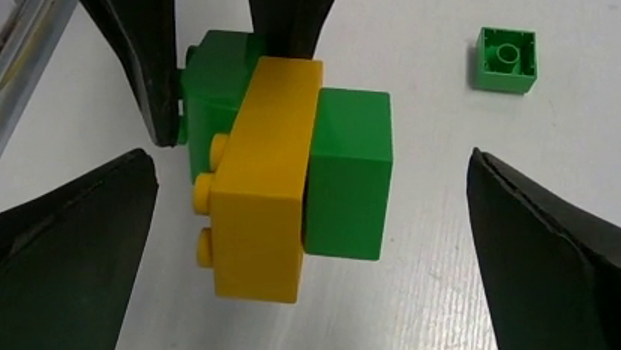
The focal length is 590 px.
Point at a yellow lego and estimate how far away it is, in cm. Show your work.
Position in the image: (252, 193)
Edge pixels: (214, 172), (305, 182)
Apparent size = sqrt((305 - 214)^2 + (182 - 172)^2) = 92 px
True size: about 2.0 cm
Distance = focal length * true size / apparent size = 590 * 2.0 / 92 = 12.8 cm
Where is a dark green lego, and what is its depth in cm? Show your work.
Position in the image: (506, 57)
Edge pixels: (475, 58), (536, 64)
Apparent size = sqrt((536 - 475)^2 + (64 - 58)^2) = 61 px
True size: about 3.5 cm
Distance = focal length * true size / apparent size = 590 * 3.5 / 61 = 33.9 cm
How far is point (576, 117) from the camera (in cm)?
34.7
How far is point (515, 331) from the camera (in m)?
0.110
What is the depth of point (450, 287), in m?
0.305
